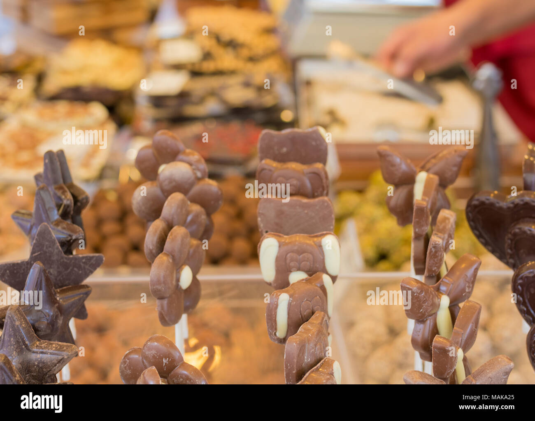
Input: Tell me the distance from the viewpoint to the milk chocolate piece at pixel (408, 175).
Output: about 50.2 centimetres
Input: Does the chocolate lollipop at pixel (439, 303) lie farther from the camera than pixel (495, 318)?
Output: no
Input: In the actual world, the dark chocolate star lollipop at pixel (63, 187) is how far from the chocolate lollipop at pixel (439, 303)?
Output: about 25.7 centimetres
